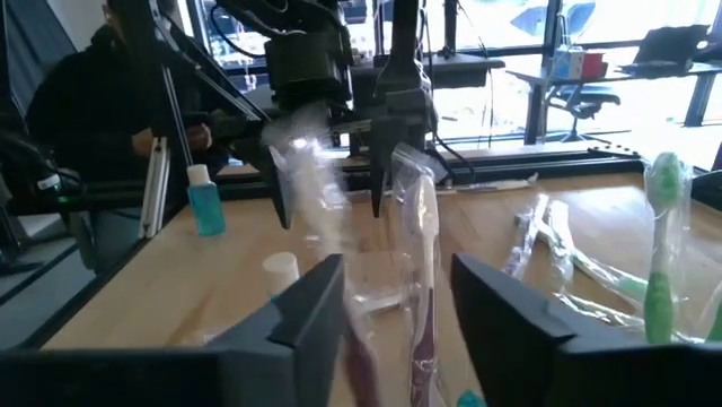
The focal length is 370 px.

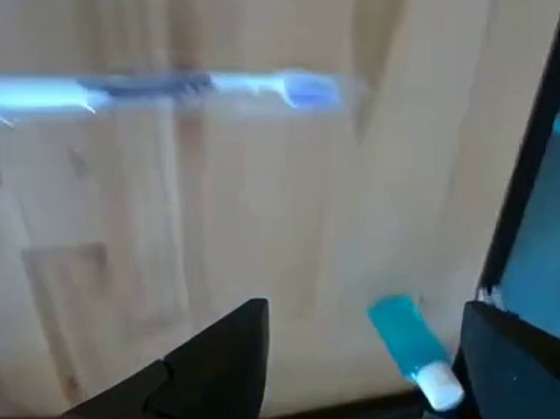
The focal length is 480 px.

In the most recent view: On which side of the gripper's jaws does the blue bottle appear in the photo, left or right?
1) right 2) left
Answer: 1)
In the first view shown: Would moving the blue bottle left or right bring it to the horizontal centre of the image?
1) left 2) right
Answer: 2)
